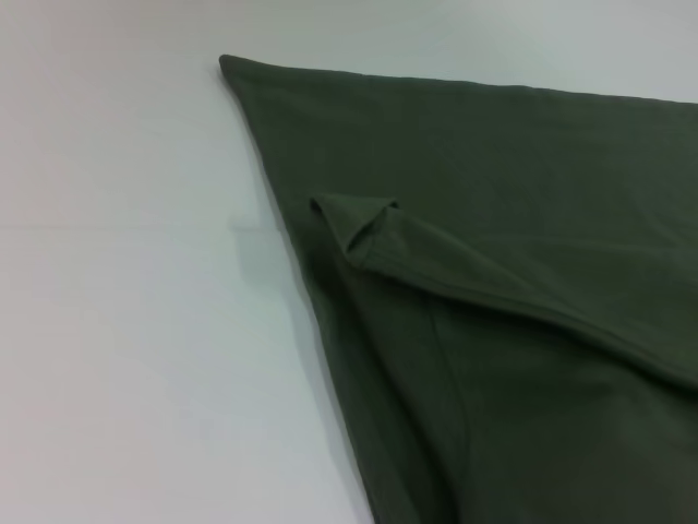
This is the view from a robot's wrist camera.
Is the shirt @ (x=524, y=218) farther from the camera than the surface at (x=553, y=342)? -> yes
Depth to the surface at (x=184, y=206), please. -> 31.3 centimeters
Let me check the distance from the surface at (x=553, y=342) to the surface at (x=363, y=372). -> 9.1 centimeters
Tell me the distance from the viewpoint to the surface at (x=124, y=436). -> 21.2 centimeters
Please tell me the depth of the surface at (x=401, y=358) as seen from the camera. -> 25.3 centimeters
